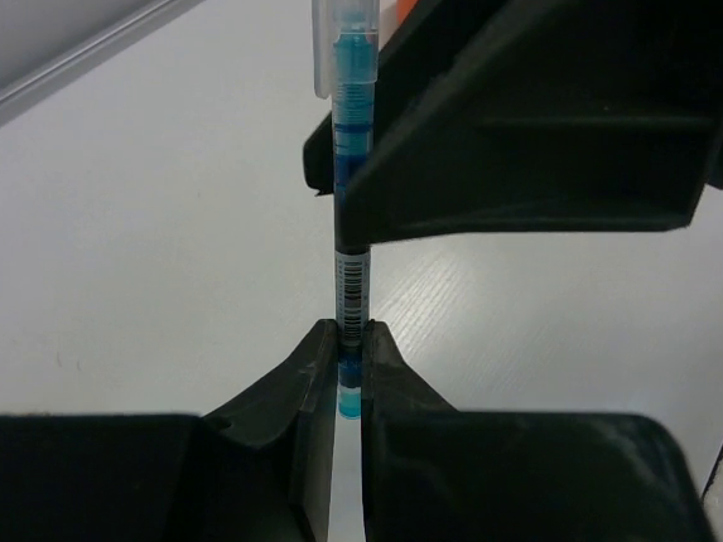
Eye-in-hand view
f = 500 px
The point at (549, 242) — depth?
I'd estimate 48.8cm.

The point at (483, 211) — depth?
I'd estimate 10.5cm.

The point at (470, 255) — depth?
I'd estimate 47.1cm.

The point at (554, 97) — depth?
I'd estimate 9.4cm.

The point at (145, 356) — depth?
I'd estimate 39.6cm.

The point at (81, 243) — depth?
I'd estimate 42.8cm.

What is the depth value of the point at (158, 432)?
The depth is 3.5cm.

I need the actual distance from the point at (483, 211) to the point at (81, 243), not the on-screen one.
roughly 42.0cm

